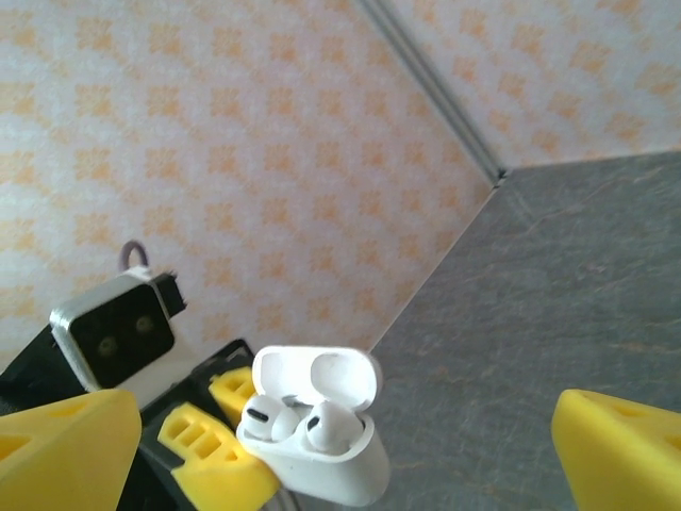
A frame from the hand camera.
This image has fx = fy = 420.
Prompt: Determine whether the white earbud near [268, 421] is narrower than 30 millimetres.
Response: yes

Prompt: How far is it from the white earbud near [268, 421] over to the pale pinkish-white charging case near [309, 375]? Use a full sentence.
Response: The white earbud near [268, 421] and the pale pinkish-white charging case near [309, 375] sit about 22 millimetres from each other.

